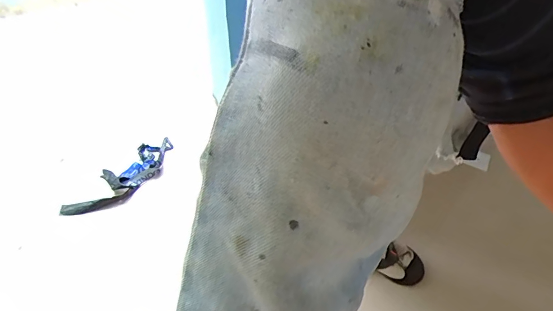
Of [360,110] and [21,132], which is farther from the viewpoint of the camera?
[21,132]

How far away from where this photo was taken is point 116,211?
43.90 inches

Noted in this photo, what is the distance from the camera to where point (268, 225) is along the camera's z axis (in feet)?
0.530

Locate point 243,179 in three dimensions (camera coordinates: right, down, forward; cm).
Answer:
(-1.5, 1.1, 16.9)

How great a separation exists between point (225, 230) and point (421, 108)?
0.103 metres

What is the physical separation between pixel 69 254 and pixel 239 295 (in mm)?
1076

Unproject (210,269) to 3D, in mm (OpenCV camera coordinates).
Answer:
(-34, 59, 198)

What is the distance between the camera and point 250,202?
16.6 cm

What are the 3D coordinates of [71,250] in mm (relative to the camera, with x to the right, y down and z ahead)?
(-579, 269, 1082)

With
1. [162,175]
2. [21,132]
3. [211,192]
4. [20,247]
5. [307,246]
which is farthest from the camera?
[162,175]

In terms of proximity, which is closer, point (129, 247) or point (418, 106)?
point (418, 106)

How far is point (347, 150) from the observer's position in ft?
0.474

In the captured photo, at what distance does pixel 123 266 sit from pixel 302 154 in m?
1.158

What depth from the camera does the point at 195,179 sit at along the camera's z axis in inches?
53.57

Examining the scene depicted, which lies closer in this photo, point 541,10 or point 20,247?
point 541,10

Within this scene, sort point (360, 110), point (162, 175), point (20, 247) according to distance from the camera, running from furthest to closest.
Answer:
point (162, 175), point (20, 247), point (360, 110)

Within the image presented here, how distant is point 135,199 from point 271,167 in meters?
1.089

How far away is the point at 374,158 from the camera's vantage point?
0.489 feet

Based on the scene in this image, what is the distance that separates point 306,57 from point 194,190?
49.57 inches

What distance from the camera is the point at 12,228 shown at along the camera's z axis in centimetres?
106.3

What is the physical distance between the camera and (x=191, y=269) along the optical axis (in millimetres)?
211

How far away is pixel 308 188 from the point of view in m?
0.150

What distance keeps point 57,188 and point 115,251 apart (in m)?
0.336
